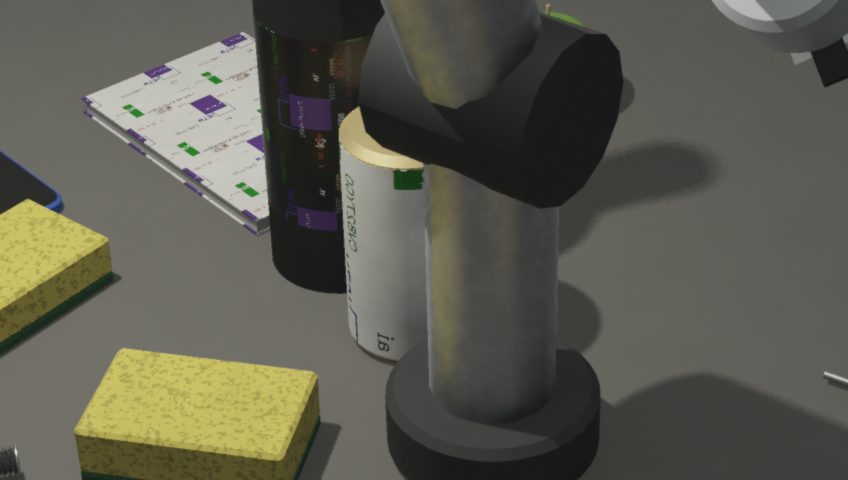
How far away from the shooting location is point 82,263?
107.1 centimetres

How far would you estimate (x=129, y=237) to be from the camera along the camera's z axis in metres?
1.131

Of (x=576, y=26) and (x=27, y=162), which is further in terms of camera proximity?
(x=27, y=162)

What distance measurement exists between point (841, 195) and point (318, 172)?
0.994 ft

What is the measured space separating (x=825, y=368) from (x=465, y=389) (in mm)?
201

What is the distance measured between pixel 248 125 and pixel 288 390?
275 millimetres

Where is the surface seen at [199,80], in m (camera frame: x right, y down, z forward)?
(-0.135, -0.096, 1.247)

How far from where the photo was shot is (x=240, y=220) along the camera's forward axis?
1.140m

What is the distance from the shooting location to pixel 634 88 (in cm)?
124.8

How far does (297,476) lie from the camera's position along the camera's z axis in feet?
3.156

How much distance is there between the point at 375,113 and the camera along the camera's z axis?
86.8 centimetres

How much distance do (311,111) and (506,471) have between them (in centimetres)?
21.2

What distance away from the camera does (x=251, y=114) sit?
3.983ft

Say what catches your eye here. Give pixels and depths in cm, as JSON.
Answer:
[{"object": "sponge", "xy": [197, 420], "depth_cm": 95.2}]

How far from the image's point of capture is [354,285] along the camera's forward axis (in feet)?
3.353

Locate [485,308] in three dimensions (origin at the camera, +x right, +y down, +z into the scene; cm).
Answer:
(2.7, 3.0, 90.3)

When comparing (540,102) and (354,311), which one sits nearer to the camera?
(540,102)
